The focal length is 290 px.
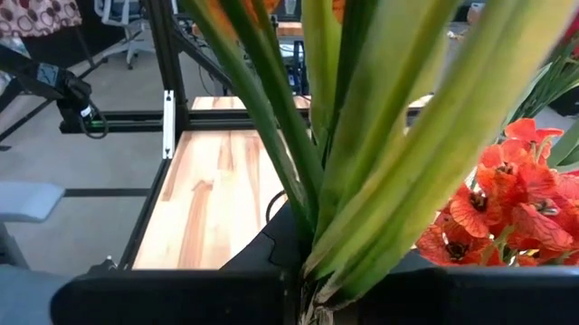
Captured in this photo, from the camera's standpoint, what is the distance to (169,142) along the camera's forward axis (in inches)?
25.14

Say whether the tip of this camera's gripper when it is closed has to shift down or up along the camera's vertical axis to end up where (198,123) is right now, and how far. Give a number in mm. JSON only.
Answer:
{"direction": "up", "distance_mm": 109}

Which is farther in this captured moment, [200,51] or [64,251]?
[64,251]

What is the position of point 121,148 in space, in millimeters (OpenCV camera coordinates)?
(-1174, -79, 2061)

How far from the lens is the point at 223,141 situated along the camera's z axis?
2.268 feet

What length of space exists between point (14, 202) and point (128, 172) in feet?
4.281

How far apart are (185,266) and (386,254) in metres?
0.427

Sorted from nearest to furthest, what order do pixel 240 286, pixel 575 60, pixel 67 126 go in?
pixel 240 286 → pixel 575 60 → pixel 67 126

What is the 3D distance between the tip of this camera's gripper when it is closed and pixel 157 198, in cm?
50.0

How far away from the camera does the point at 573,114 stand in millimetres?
2562

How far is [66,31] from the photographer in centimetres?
295.1

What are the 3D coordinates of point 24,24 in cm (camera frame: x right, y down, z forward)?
(-227.6, -116.9, 251.6)

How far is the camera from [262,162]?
24.80 inches

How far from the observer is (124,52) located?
3531mm

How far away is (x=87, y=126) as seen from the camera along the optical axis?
0.698 meters

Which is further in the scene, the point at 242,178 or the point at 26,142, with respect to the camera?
the point at 26,142

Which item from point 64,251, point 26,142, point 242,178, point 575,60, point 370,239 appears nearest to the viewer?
point 370,239

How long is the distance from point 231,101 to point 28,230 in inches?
56.09

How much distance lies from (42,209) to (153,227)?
369 mm

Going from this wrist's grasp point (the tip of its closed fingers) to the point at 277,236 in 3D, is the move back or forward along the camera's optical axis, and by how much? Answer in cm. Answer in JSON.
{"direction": "back", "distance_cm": 3.8}

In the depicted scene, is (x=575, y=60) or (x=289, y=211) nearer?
(x=289, y=211)

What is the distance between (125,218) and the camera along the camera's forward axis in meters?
1.569

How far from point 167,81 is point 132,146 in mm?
1680

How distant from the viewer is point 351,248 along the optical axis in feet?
0.222

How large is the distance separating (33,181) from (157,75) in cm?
170.7

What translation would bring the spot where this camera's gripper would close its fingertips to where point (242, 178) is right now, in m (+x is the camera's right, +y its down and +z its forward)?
(-0.103, 0.019, 0.481)

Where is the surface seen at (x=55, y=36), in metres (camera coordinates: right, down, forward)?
(-2.269, -1.205, 2.834)
